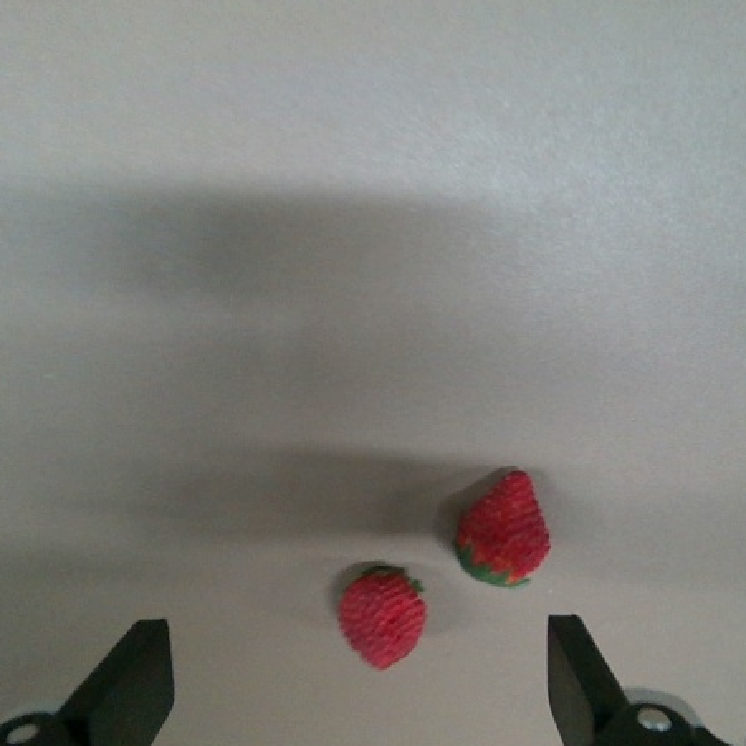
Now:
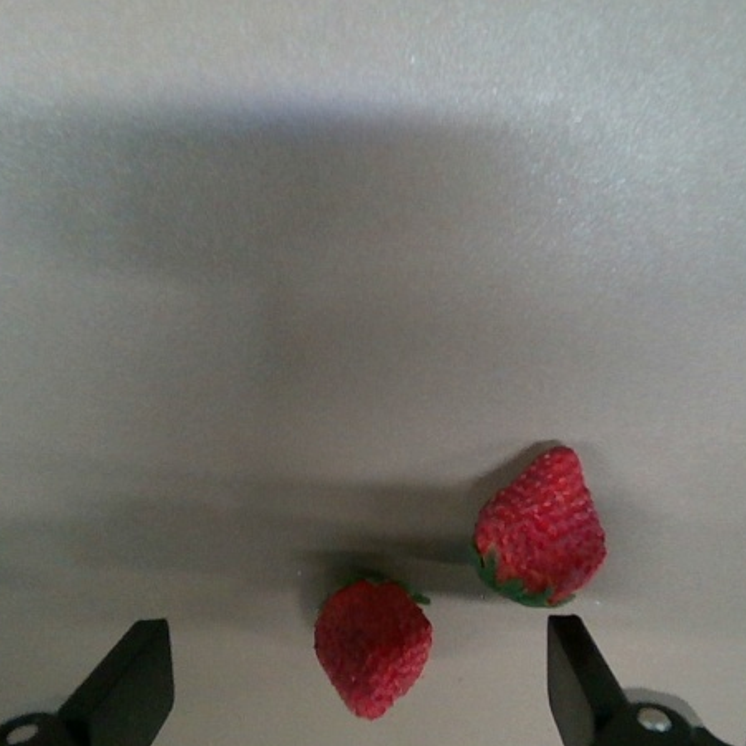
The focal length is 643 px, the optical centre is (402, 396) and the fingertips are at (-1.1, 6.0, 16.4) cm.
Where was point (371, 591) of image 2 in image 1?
[381, 578]
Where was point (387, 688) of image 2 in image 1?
[395, 646]
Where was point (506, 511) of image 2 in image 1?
[478, 516]
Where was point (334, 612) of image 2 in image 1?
[354, 594]
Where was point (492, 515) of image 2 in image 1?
[468, 519]
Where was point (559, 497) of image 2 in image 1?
[516, 505]
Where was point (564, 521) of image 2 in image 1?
[519, 522]
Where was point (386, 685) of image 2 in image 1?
[393, 644]
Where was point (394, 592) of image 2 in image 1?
[398, 579]
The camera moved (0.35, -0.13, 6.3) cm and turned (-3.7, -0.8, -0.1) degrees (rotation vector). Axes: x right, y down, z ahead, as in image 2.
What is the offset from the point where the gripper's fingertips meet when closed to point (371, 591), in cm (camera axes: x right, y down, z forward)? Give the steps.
Match in image 1: (381, 578)
Lens distortion: small
Without the rotation = (381, 578) rotated by (3.7, 0.8, 0.1) degrees = (390, 534)
Parallax in y = 534 - 591 = -57 px
Pixels from centre = 534 - 396 = 138 px
Depth = (focal length × move down - pixels from centre × move ahead) / parallax = (643 × (-0.13) - 138 × 6.3) / (-57) = (-83.59 - 869.4) / (-57) = -952.99 / (-57) = 16.7 cm
Right of the camera = (x - centre x) × depth / focal length = (371 - 402) × 16.7 / 643 = -0.8 cm
Down from the camera = (y - centre y) × depth / focal length = (591 - 396) × 16.7 / 643 = 5.1 cm
From the fingertips = (right, down, depth) - fingertips = (-0.8, 5.1, 16.7) - (-1.1, 6.0, 16.4) = (0.3, -0.9, 0.3) cm
Would closing now pinch that exact spot? yes
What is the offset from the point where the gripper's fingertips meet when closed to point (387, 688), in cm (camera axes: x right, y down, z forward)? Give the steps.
Match in image 1: (395, 646)
Lens distortion: small
Without the rotation = (395, 646) rotated by (3.7, 0.8, 0.1) degrees = (404, 599)
Parallax in y = 599 - 688 = -89 px
Pixels from centre = 599 - 396 = 203 px
Depth = (focal length × move down - pixels from centre × move ahead) / parallax = (643 × (-0.13) - 203 × 6.3) / (-89) = (-83.59 - 1278.9) / (-89) = -1362.49 / (-89) = 15.3 cm
Right of the camera = (x - centre x) × depth / focal length = (387 - 402) × 15.3 / 643 = -0.4 cm
Down from the camera = (y - centre y) × depth / focal length = (688 - 396) × 15.3 / 643 = 6.9 cm
From the fingertips = (right, down, depth) - fingertips = (-0.4, 6.9, 15.3) - (-1.1, 6.0, 16.4) = (0.7, 0.9, -1.1) cm
Would closing now pinch that exact spot? yes
